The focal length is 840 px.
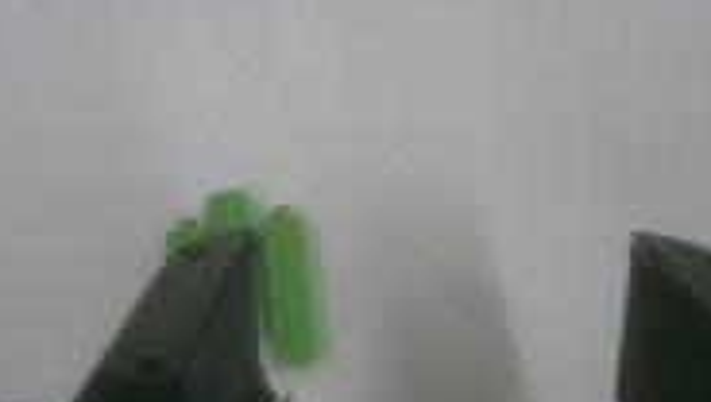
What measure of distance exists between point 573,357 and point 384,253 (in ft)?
0.115

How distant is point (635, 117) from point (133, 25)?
8.8 cm

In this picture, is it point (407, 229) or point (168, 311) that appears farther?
point (407, 229)

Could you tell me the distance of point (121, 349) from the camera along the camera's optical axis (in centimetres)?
7.5

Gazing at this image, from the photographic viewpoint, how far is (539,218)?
0.140 m

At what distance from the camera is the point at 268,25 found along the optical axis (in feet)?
0.481

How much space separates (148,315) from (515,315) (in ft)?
0.239

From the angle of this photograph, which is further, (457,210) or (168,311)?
(457,210)

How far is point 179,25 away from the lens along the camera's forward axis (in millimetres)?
146

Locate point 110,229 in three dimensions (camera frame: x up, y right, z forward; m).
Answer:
(-0.005, -0.040, 0.139)

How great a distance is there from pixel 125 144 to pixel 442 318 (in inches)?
2.37

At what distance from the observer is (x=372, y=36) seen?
0.146 m

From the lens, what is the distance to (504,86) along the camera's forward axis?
145 millimetres

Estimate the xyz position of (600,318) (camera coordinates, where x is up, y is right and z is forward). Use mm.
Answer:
(-19, 40, 137)

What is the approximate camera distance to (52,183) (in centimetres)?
14.0

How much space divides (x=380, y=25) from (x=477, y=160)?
29 millimetres

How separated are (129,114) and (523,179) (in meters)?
0.067

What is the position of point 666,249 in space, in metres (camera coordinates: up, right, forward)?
(-0.005, 0.034, 0.092)

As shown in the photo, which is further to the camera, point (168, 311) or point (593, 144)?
point (593, 144)

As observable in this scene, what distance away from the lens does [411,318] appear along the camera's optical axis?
0.136 m

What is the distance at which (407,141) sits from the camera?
0.467ft
